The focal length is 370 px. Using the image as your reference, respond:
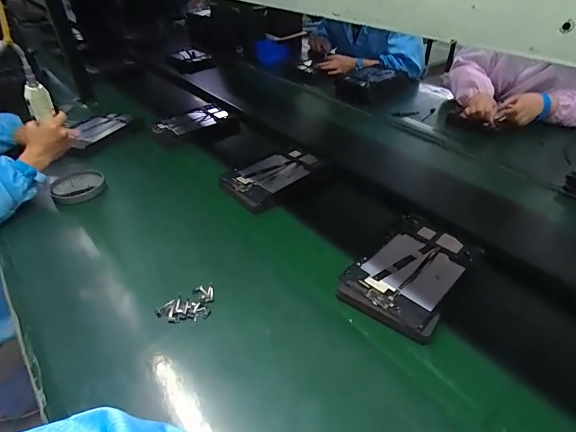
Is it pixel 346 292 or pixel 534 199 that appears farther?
pixel 534 199

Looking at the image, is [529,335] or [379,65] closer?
[529,335]

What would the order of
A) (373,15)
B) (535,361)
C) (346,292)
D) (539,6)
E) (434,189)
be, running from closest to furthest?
(539,6) < (373,15) < (346,292) < (535,361) < (434,189)

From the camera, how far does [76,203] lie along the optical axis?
0.82m

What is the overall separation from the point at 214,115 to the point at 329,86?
0.52 meters

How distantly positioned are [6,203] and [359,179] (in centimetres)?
72.9

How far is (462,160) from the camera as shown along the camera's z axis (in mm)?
1124

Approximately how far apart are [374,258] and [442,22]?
1.430 ft

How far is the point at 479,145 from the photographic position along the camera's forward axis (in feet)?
3.58

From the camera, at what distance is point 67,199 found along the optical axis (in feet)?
2.69

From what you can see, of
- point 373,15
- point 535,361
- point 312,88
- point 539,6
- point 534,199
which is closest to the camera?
point 539,6

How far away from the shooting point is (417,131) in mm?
1164

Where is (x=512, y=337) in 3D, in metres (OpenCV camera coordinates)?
(0.439, 0.237, 0.717)

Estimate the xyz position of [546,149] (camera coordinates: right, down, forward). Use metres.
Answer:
(0.741, -0.191, 1.051)

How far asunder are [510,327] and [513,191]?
0.37 metres

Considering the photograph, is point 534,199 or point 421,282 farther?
point 534,199

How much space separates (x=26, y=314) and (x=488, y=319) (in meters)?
0.85

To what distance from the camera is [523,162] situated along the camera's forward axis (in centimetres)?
107.3

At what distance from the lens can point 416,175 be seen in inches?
46.06

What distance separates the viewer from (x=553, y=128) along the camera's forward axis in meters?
1.08

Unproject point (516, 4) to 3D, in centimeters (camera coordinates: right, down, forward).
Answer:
(14.4, -13.4, 23.1)

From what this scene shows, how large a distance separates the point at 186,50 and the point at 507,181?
4.811ft

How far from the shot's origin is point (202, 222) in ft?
2.60
